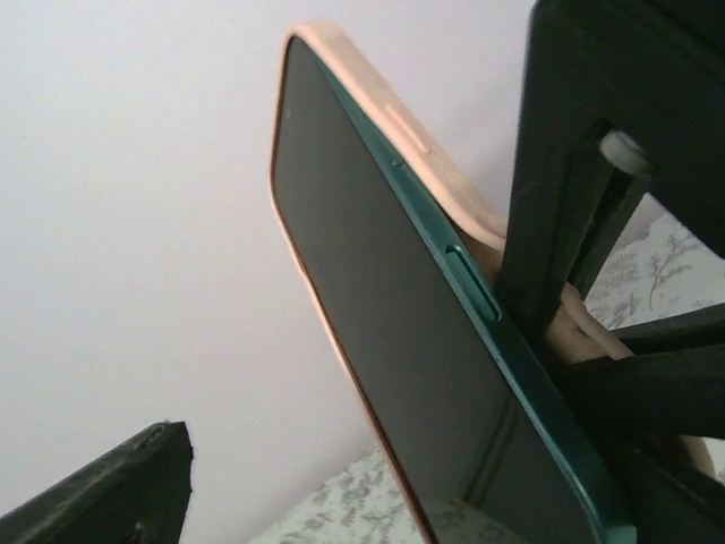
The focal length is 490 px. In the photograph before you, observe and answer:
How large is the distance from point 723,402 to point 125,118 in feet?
1.22

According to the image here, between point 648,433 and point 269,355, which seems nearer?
point 648,433

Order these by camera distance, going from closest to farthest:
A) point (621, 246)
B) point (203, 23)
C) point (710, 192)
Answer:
1. point (710, 192)
2. point (203, 23)
3. point (621, 246)

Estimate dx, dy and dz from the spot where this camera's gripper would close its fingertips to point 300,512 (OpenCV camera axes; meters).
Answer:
(-0.065, 0.204, 0.390)

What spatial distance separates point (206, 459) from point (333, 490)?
0.410ft

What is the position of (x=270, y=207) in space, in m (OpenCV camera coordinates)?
(-0.072, -0.050, 0.385)

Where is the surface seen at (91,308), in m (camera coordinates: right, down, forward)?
(-0.213, 0.029, 0.387)

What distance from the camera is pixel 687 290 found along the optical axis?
37.7 centimetres

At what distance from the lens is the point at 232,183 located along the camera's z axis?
1.220 feet

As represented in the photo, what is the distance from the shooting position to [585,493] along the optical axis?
0.251ft

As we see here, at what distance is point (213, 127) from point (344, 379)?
9.82 inches

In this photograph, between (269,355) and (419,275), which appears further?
(269,355)

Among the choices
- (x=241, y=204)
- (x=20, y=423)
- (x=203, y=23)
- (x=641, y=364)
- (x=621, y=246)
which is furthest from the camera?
(x=621, y=246)

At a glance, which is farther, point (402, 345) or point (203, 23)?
point (203, 23)

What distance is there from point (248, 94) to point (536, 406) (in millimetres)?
326

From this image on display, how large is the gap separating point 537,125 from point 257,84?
1.051ft

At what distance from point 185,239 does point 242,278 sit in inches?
2.13

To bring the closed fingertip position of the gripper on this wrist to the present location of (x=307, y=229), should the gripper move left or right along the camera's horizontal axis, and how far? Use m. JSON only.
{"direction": "left", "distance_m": 0.022}

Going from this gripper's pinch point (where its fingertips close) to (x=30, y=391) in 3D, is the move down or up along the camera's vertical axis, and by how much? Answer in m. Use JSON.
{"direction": "down", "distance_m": 0.064}

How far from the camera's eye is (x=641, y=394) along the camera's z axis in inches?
2.95

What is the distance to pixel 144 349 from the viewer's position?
409 millimetres

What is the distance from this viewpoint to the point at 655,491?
7.0 cm

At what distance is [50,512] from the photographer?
2.42 inches

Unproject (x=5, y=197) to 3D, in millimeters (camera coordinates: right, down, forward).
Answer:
(-251, -52, 345)

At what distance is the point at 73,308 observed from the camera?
0.38 m

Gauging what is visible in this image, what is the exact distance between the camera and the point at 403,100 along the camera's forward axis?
1.222 feet

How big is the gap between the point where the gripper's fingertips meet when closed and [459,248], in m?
0.04
